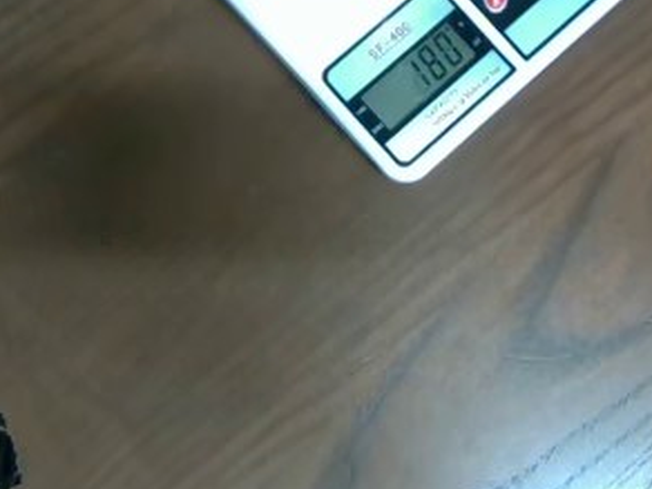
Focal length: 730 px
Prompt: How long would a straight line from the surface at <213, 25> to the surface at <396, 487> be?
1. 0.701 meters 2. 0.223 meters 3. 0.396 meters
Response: 2

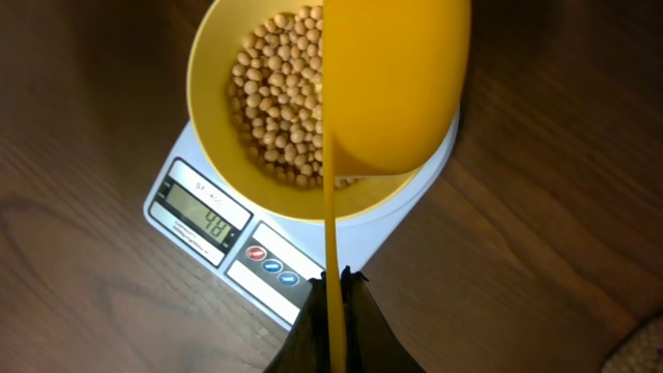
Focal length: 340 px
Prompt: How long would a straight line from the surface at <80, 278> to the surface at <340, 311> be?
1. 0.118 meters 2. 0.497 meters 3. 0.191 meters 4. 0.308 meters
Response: 4

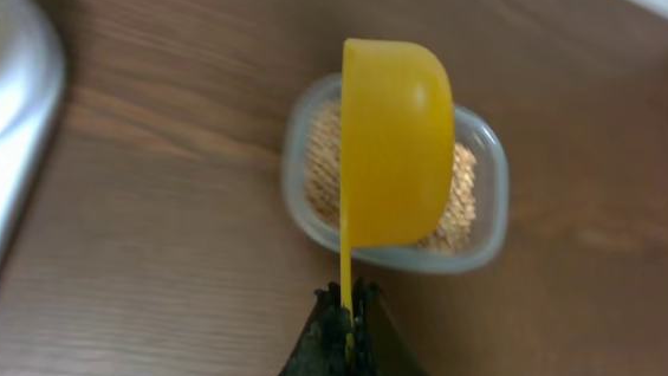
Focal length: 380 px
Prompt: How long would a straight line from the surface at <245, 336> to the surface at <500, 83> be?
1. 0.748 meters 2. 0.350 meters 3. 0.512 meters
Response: 2

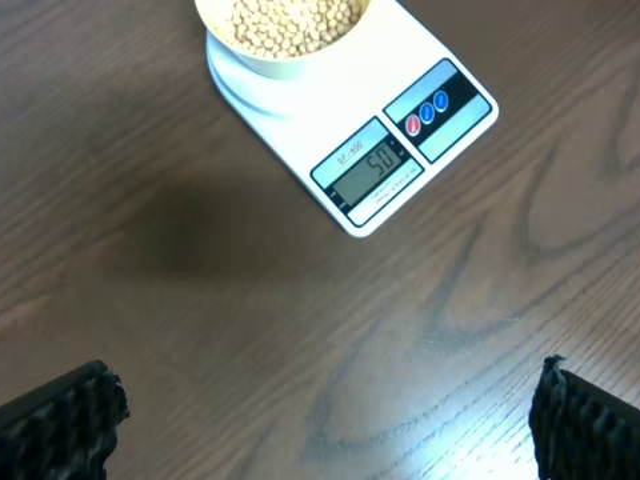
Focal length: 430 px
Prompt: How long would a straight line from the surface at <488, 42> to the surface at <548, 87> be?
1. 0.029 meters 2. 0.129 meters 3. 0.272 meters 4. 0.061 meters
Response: 4

